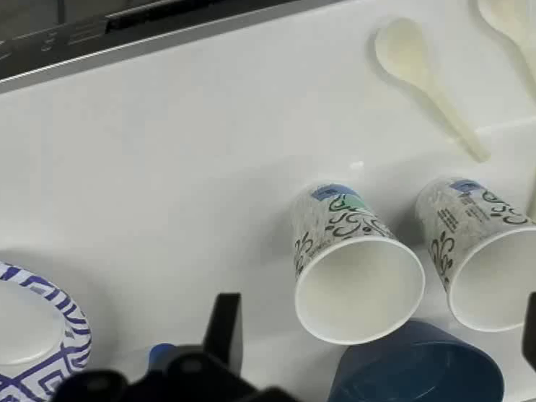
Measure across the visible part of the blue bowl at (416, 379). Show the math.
True size: about 15.4 cm
Edge pixels: (333, 382), (498, 368)
Size in the image = sqrt((498 - 333)^2 + (382 - 368)^2) = 166 px
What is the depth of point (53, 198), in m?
0.406
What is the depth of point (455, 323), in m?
0.541
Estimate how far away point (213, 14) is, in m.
0.379
